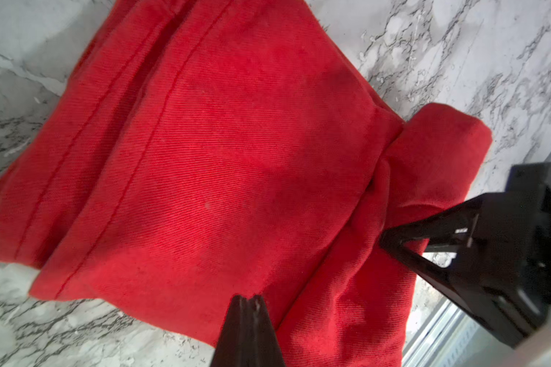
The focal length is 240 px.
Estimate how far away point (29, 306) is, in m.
0.139
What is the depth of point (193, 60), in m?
0.134
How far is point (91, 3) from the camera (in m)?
0.130
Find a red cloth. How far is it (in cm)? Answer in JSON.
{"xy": [218, 169], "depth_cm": 14.5}
